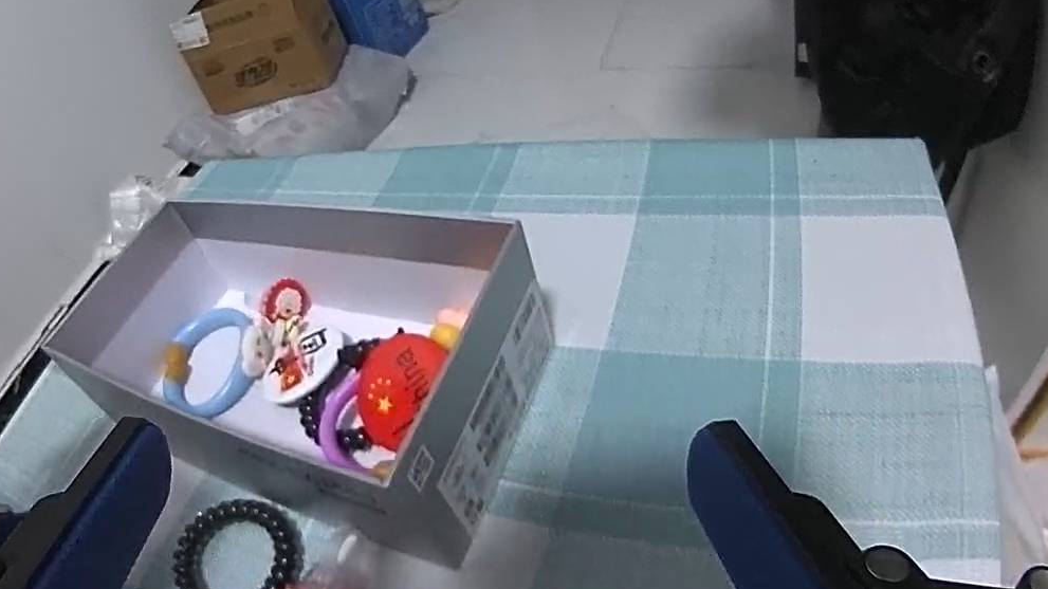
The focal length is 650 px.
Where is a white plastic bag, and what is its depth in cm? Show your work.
Location: (351, 112)
Edge pixels: (206, 161), (410, 75)
Size in pixels = sqrt((410 - 206)^2 + (161 - 75)^2) = 221 px
Physical size ≈ 43.6 cm
Depth = focal length * physical size / size in pixels = 650 * 43.6 / 221 = 128.2 cm
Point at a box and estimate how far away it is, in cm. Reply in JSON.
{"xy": [263, 36], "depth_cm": 111.5}
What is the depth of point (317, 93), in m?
1.17
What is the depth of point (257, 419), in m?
0.26
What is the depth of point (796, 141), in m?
0.28
